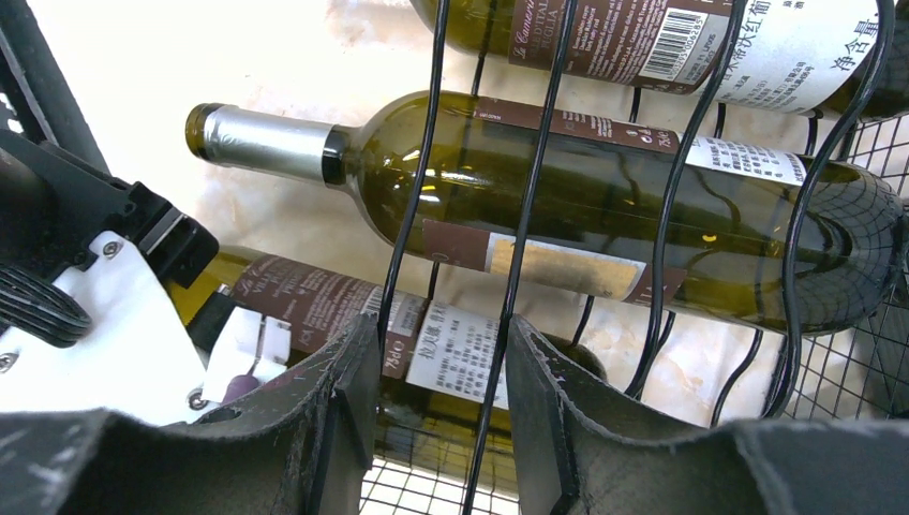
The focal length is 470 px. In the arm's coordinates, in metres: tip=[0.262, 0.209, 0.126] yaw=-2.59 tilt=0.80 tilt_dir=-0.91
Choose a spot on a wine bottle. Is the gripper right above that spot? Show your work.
Wine bottle: at (607, 163)
Going straight down, the gripper lands at: (468, 282)
Error right in the image: about 0.057 m
Error up in the image: about 0.055 m
Image right, in the arm's axes = (cos(yaw), sin(yaw)) = (cos(-2.59), sin(-2.59)) = (-0.852, -0.524)
Image up, in the arm's axes = (-sin(yaw), cos(yaw)) = (0.524, -0.852)
Move = error right * image right + error up * image up = 0.057 * (-0.852, -0.524) + 0.055 * (0.524, -0.852) = (-0.020, -0.077) m
Target = tip + move = (0.262, 0.209) + (-0.020, -0.077) = (0.242, 0.132) m
Distance to move = sqrt((-0.020)^2 + (-0.077)^2) = 0.080 m
Lined up (within 0.02 m)? 0.080 >= 0.02, so no
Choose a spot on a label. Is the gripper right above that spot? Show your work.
Label: at (456, 342)
Going straight down, the gripper lands at: (468, 282)
Error right in the image: about -0.001 m
Error up in the image: about -0.016 m
Image right, in the arm's axes = (cos(yaw), sin(yaw)) = (cos(-2.59), sin(-2.59)) = (-0.852, -0.524)
Image up, in the arm's axes = (-sin(yaw), cos(yaw)) = (0.524, -0.852)
Move = error right * image right + error up * image up = -0.001 * (-0.852, -0.524) + (-0.016) * (0.524, -0.852) = (-0.008, 0.014) m
Target = tip + move = (0.262, 0.209) + (-0.008, 0.014) = (0.254, 0.223) m
Distance to move = sqrt((-0.008)^2 + 0.014^2) = 0.016 m
Lined up (within 0.02 m)? 0.016 < 0.02, so yes
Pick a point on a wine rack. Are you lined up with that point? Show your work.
Wine rack: at (840, 380)
Going straight down, the gripper lands at: (468, 282)
Error right in the image: about 0.191 m
Error up in the image: about -0.045 m
Image right, in the arm's axes = (cos(yaw), sin(yaw)) = (cos(-2.59), sin(-2.59)) = (-0.852, -0.524)
Image up, in the arm's axes = (-sin(yaw), cos(yaw)) = (0.524, -0.852)
Move = error right * image right + error up * image up = 0.191 * (-0.852, -0.524) + (-0.045) * (0.524, -0.852) = (-0.186, -0.062) m
Target = tip + move = (0.262, 0.209) + (-0.186, -0.062) = (0.076, 0.147) m
Distance to move = sqrt((-0.186)^2 + (-0.062)^2) = 0.196 m
Lined up (within 0.02 m)? 0.196 >= 0.02, so no
